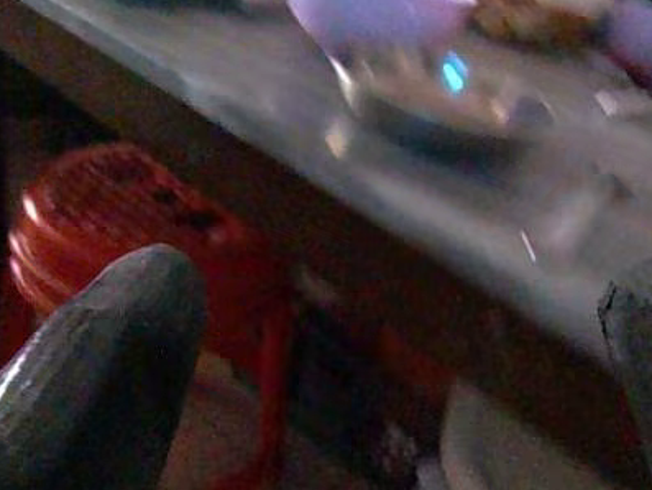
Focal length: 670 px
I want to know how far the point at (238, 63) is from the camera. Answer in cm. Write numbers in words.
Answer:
forty-two centimetres
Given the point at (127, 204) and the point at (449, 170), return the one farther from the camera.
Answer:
the point at (127, 204)
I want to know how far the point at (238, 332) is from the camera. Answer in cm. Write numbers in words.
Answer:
seventy-two centimetres
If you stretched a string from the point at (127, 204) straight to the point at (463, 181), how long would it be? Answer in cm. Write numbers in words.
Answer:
forty-five centimetres
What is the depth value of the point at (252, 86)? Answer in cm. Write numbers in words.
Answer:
thirty-nine centimetres
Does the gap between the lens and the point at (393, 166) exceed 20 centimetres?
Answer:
yes
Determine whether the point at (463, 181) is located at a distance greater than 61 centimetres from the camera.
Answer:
no
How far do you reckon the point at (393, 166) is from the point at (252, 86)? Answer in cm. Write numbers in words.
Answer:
eleven centimetres
